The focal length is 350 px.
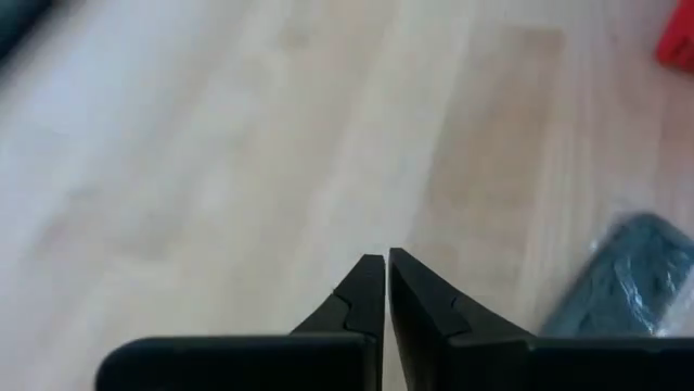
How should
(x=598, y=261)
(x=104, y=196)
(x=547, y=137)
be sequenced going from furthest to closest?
(x=104, y=196)
(x=547, y=137)
(x=598, y=261)

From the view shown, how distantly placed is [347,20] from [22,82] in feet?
0.68

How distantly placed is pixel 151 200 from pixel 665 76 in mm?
249

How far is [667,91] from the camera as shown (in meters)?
0.16

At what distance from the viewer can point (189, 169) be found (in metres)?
0.18

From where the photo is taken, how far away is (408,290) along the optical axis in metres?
0.08

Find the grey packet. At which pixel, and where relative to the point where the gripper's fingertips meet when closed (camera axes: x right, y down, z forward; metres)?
[619, 276], offset (0.090, 0.009, 0.019)

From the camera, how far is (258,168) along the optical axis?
17.0cm

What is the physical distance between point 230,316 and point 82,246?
86 mm

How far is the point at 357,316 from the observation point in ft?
0.21

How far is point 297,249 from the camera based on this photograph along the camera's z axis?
0.498 feet

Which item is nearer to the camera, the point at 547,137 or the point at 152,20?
the point at 547,137

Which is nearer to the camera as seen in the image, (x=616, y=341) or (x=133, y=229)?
(x=616, y=341)

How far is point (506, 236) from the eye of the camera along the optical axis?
0.14m

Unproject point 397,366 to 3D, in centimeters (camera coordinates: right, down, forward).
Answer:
(1.7, 6.0, 12.7)

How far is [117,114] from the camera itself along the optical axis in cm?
19.8

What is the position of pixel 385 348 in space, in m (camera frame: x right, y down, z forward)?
(0.013, 0.055, 0.130)

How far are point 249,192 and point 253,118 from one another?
0.04 metres
